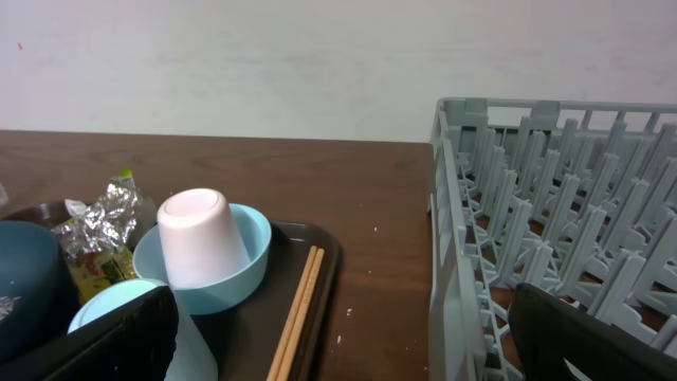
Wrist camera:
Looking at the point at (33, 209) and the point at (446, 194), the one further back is the point at (33, 209).
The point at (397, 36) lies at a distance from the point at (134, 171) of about 46.3cm.
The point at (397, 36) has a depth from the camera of 52.3cm.
